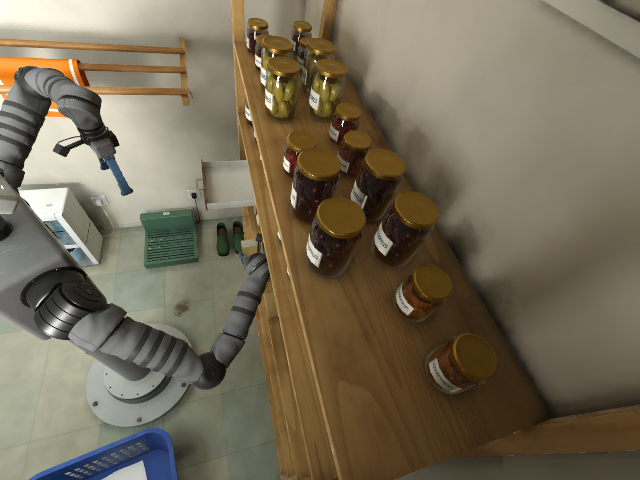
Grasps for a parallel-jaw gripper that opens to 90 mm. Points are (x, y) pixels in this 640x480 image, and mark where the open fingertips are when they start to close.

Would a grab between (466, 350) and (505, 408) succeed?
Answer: No

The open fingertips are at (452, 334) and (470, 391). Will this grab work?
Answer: Yes

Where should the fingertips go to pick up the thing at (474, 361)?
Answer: [[446, 334], [482, 390]]

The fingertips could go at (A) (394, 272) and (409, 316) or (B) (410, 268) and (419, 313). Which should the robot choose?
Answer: B

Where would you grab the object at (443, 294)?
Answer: [[405, 272], [445, 308]]

